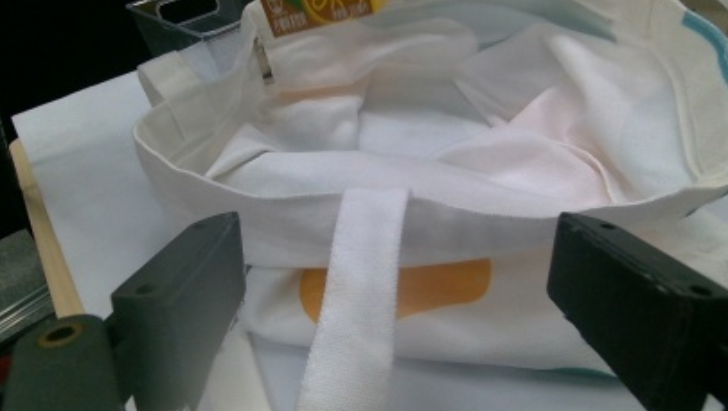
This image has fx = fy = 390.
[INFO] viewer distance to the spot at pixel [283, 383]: 17.2 centimeters.
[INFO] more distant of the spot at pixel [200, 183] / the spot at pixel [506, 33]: The spot at pixel [506, 33].
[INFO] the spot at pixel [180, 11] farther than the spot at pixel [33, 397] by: 48.8 centimeters.
